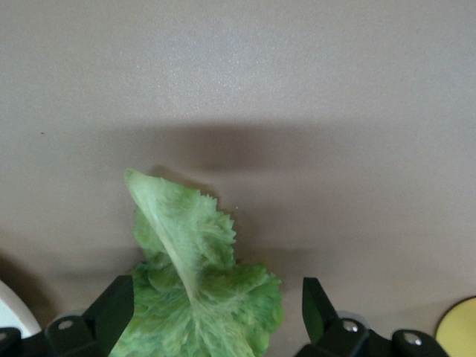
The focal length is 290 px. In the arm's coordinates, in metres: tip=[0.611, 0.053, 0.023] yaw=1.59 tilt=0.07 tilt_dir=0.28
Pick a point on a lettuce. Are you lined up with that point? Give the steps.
Lettuce: at (204, 305)
Going straight down, the gripper lands at: (221, 273)
Error right in the picture ≈ -0.010 m
Error up in the picture ≈ -0.019 m
Picture right, in the arm's axes = (cos(yaw), sin(yaw)) = (cos(1.59), sin(1.59)) = (-0.019, 1.000)
Picture up, in the arm's axes = (-sin(yaw), cos(yaw)) = (-1.000, -0.019)
Move = error right × picture right + error up × picture up = -0.010 × (-0.019, 1.000) + (-0.019) × (-1.000, -0.019) = (0.019, -0.010) m
Target = tip + move = (0.611, 0.053) + (0.019, -0.010) = (0.630, 0.043) m
Distance to move = √(0.019² + (-0.010)²) = 0.021 m
Lined up (within 0.02 m)? 0.021 ≥ 0.02, so no
